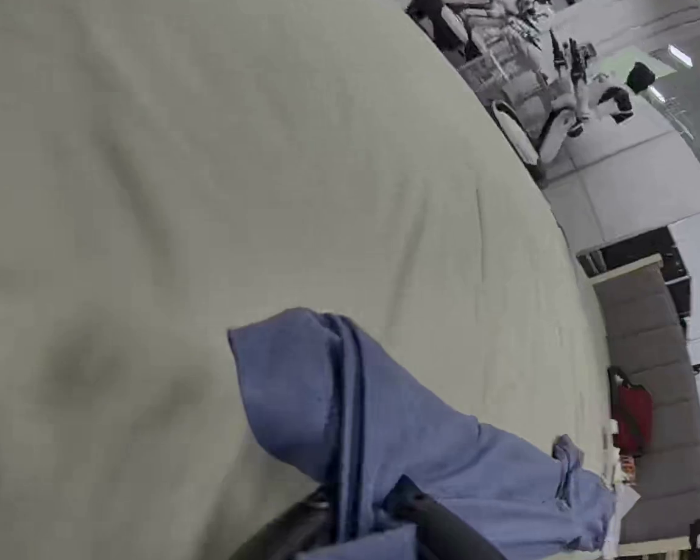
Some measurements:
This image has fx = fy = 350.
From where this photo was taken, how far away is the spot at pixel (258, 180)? 218 mm.
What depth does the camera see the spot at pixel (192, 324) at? 156 mm.
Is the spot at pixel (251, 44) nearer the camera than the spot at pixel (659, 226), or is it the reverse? The spot at pixel (251, 44).
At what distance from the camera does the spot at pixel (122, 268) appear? 142 mm.
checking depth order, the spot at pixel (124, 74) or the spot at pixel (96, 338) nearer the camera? The spot at pixel (96, 338).
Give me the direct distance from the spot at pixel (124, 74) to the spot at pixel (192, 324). 175 mm.
